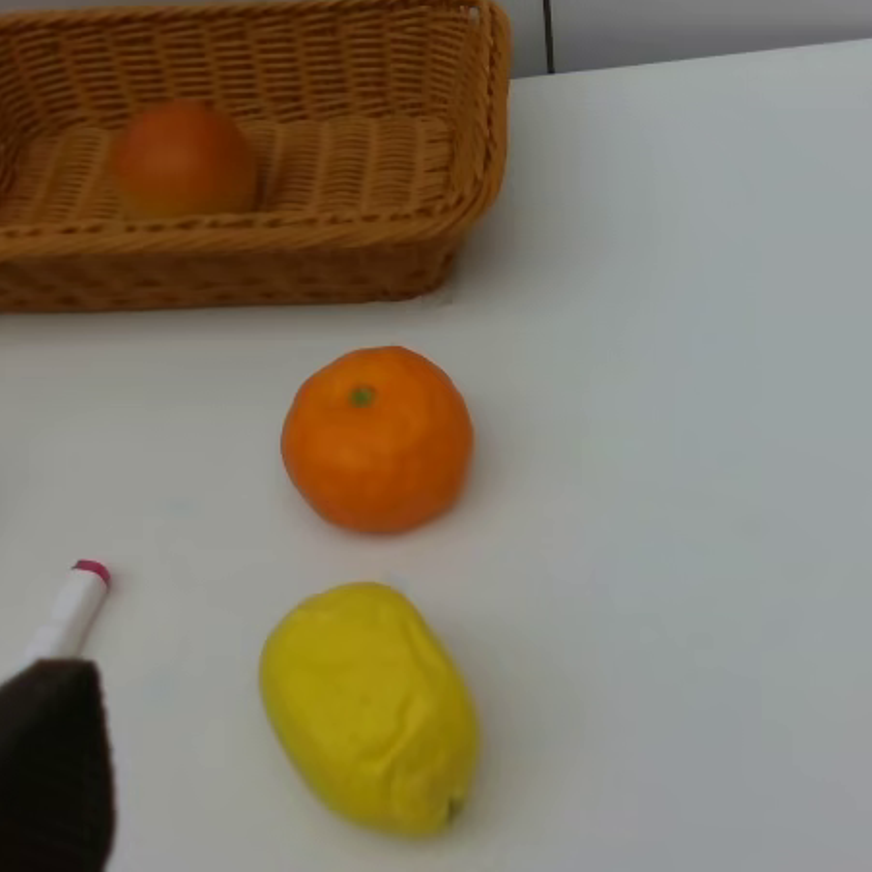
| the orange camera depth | 16.4 inches |
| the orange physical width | 2.7 inches |
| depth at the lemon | 13.6 inches |
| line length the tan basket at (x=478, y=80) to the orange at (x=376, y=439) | 9.2 inches |
